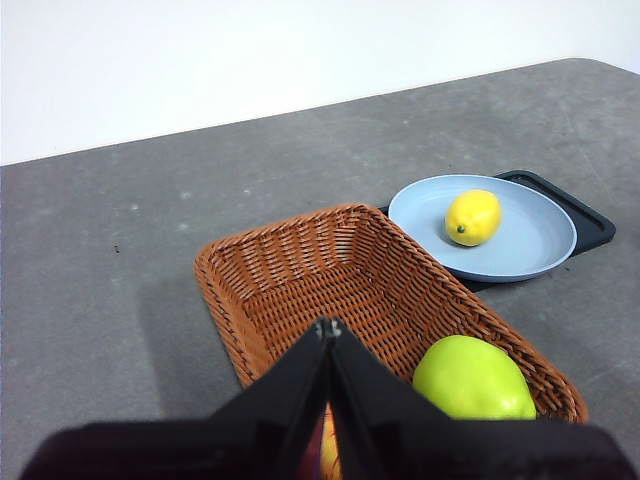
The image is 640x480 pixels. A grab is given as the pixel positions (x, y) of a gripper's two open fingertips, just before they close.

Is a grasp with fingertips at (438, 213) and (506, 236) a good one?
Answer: Yes

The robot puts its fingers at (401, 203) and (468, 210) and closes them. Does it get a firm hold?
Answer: No

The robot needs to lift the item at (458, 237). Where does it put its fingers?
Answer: [[435, 217], [508, 232]]

